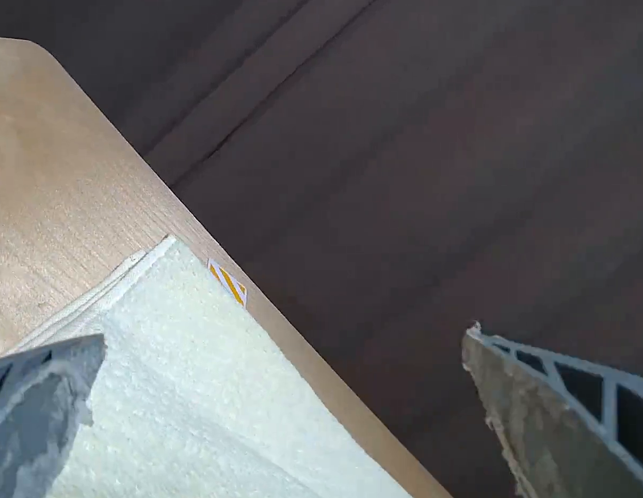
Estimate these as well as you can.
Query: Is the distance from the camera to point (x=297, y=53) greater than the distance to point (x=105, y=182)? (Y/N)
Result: Y
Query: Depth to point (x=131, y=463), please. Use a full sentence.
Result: The depth at point (x=131, y=463) is 0.170 metres.
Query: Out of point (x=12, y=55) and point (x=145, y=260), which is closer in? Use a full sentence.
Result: Between point (x=145, y=260) and point (x=12, y=55), the nearer to the camera turns out to be point (x=145, y=260).
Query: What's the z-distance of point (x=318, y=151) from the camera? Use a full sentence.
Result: Point (x=318, y=151) has a depth from the camera of 0.906 metres.
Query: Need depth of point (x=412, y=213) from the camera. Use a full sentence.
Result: The depth of point (x=412, y=213) is 0.920 metres.
